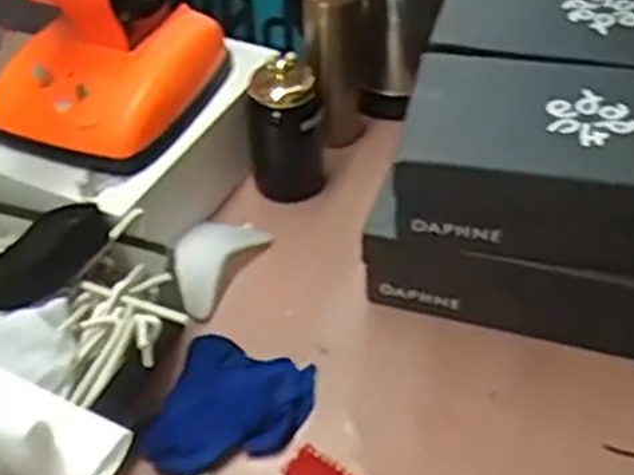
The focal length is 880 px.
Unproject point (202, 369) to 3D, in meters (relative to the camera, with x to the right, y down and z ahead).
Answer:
(-0.096, 0.110, 0.736)

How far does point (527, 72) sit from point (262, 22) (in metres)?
0.393

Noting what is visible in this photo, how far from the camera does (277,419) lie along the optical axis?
0.735m

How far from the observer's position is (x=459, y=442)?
730 millimetres

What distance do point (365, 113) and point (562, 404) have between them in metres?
0.414

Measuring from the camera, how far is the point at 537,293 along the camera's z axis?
2.522 feet

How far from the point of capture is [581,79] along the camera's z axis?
757mm

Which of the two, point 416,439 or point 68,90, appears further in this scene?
point 68,90

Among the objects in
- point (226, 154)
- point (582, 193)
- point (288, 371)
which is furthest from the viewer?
point (226, 154)

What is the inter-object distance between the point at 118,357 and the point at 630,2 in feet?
1.865

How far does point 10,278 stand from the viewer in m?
0.697

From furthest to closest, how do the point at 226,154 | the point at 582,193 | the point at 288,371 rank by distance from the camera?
1. the point at 226,154
2. the point at 288,371
3. the point at 582,193

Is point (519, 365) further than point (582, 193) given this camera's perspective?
Yes

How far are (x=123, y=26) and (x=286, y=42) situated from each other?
0.968 ft

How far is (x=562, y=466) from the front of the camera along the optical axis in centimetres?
71.5

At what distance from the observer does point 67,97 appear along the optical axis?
2.653ft

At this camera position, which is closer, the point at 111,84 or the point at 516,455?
the point at 516,455

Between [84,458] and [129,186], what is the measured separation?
291mm

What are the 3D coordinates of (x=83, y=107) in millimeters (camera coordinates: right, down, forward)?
(-217, -121, 806)

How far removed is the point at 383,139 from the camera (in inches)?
39.53

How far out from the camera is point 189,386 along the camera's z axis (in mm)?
730

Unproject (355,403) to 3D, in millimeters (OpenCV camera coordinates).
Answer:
(32, 141, 759)

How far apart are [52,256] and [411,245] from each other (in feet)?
0.993
